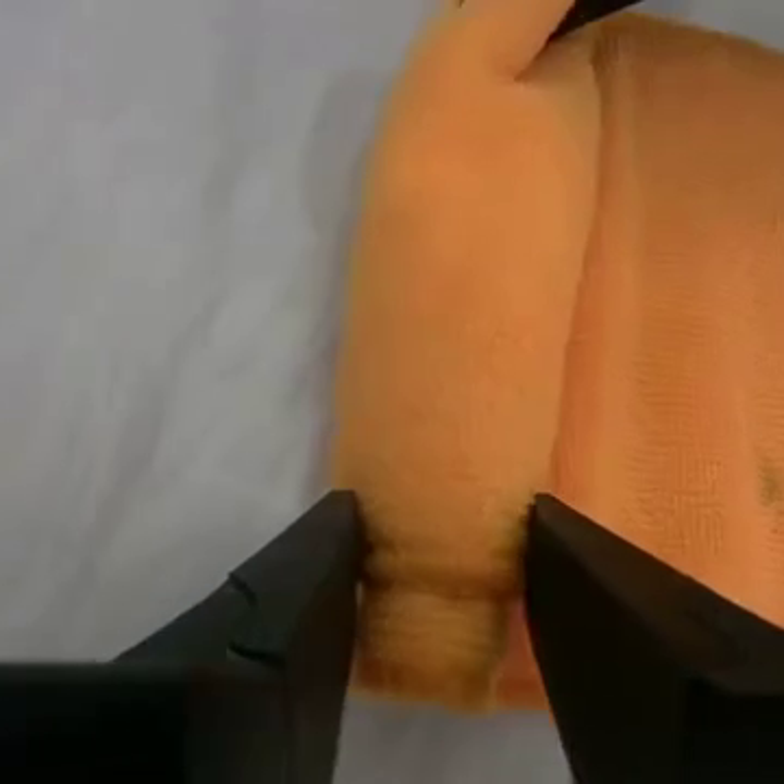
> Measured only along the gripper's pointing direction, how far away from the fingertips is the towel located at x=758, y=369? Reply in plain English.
The remaining forward travel before the fingers are even with the towel located at x=758, y=369 is 0.040 metres.
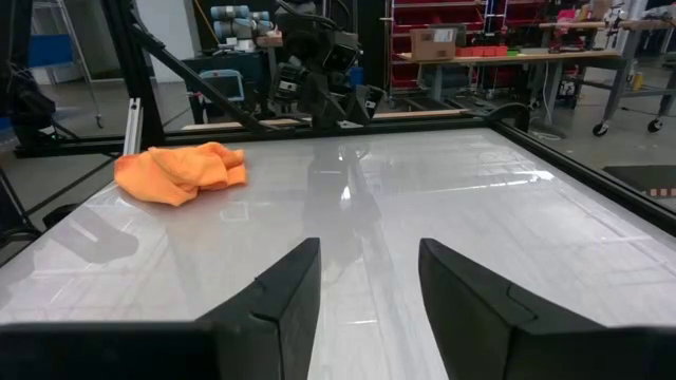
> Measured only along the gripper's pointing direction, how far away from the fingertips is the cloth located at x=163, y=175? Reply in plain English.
The remaining forward travel before the fingers are even with the cloth located at x=163, y=175 is 0.356 metres.
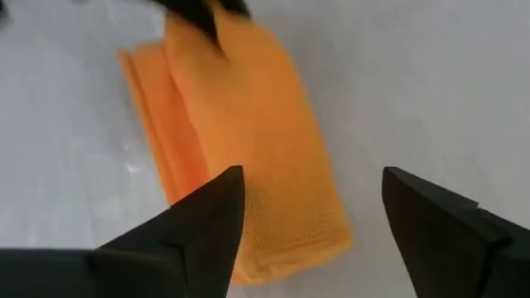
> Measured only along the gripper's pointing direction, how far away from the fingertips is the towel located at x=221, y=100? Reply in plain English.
The remaining forward travel before the fingers are even with the towel located at x=221, y=100 is 0.052 metres.
